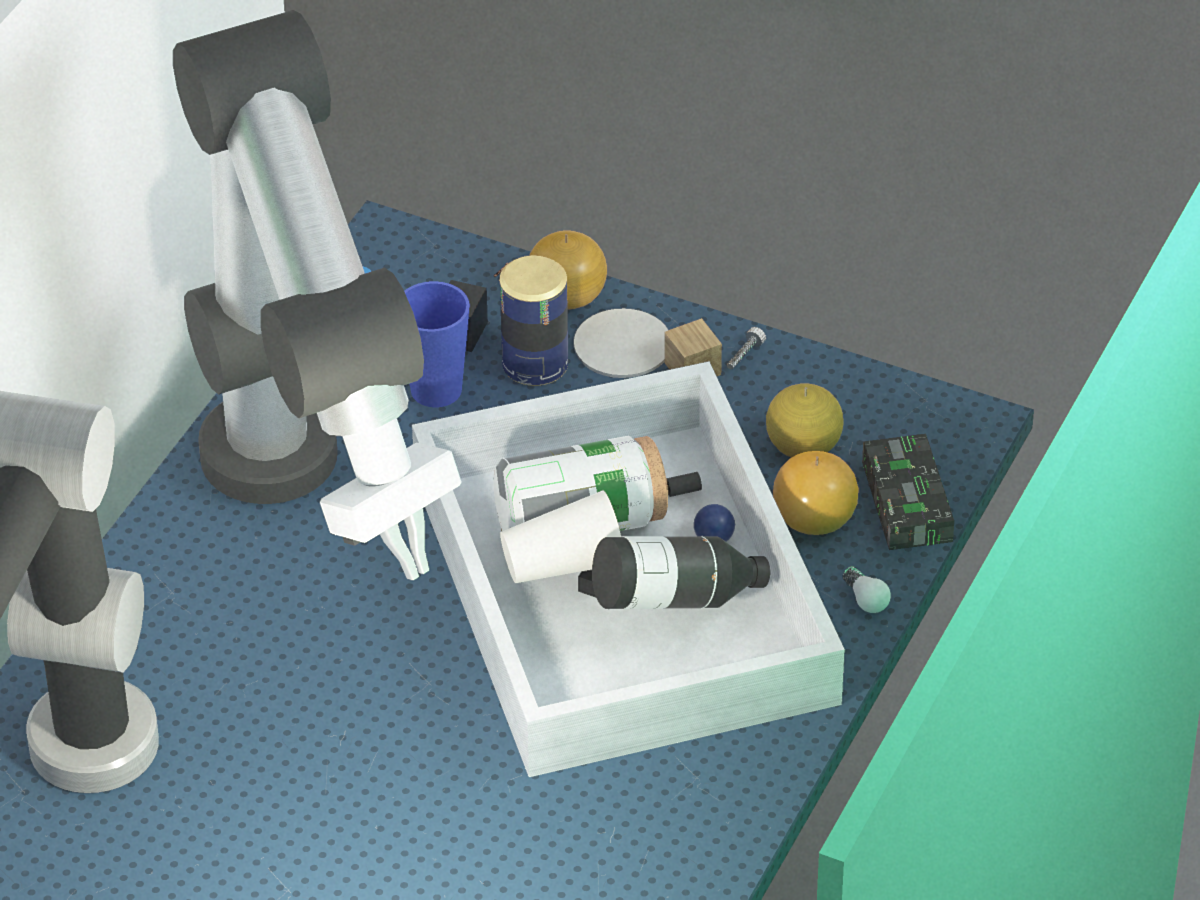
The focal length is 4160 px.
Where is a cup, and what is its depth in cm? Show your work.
Position in the image: (559, 539)
Opposite edges: (508, 565), (616, 522)
Size in the image = sqrt((616 - 508)**2 + (565 - 522)**2) = 116 px
Physical size ~ 10.8 cm
Distance from the camera = focal length * physical size / size in the image = 4160 * 10.8 / 116 = 387.3 cm
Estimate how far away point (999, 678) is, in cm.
335.6
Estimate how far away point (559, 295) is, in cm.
406.5
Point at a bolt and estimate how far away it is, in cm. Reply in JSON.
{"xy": [752, 340], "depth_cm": 416.5}
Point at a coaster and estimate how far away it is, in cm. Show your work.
Position in the image: (621, 343)
Opposite edges: (574, 343), (663, 343)
Size in the image = 663 - 574 = 89 px
Physical size ~ 8.9 cm
Distance from the camera = focal length * physical size / size in the image = 4160 * 8.9 / 89 = 416.0 cm
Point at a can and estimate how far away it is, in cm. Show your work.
Position in the image: (534, 320)
Opposite edges: (532, 256), (535, 385)
Size in the image = sqrt((535 - 532)**2 + (385 - 256)**2) = 129 px
Physical size ~ 13.2 cm
Distance from the camera = focal length * physical size / size in the image = 4160 * 13.2 / 129 = 425.7 cm
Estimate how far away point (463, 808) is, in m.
3.744
